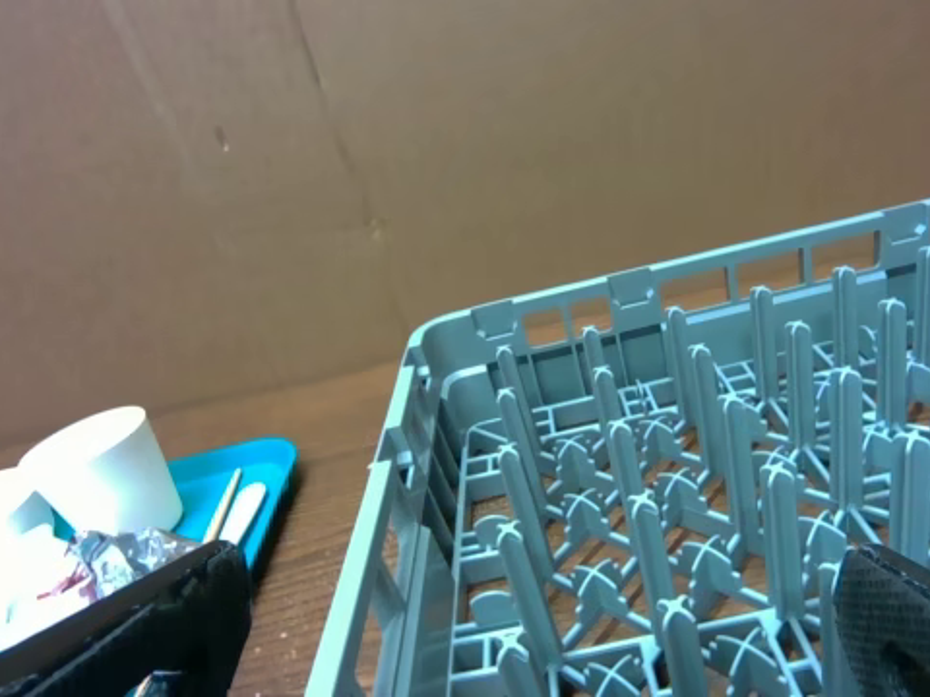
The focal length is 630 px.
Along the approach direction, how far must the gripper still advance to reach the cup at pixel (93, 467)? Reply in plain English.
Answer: Projected onto the approach axis, the distance from the fingertips to the cup at pixel (93, 467) comes to 24.8 cm.
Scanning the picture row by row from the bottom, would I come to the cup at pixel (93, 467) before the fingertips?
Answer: No.
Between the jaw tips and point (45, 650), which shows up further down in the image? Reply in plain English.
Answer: In the image, point (45, 650) appears further down.
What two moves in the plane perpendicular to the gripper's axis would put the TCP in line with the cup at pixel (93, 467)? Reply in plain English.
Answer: To center the cup at pixel (93, 467) on the tool axis, the gripper moves 28.1 cm left and 15.9 cm down.
